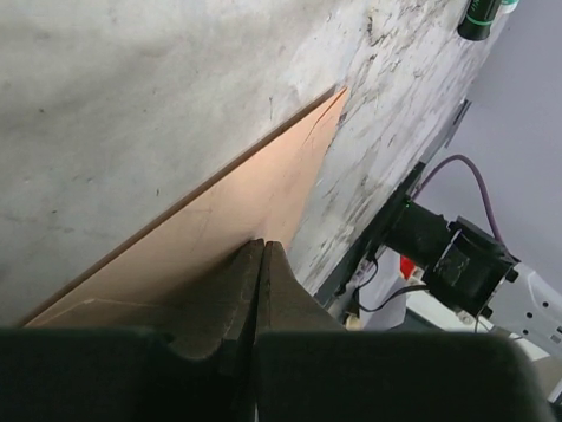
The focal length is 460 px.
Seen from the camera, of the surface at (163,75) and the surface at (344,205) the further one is the surface at (344,205).
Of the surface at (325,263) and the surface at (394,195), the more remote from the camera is the surface at (394,195).
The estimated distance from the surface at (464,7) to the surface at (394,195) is 28.6 centimeters.
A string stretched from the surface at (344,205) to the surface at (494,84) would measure 54.9 centimeters.
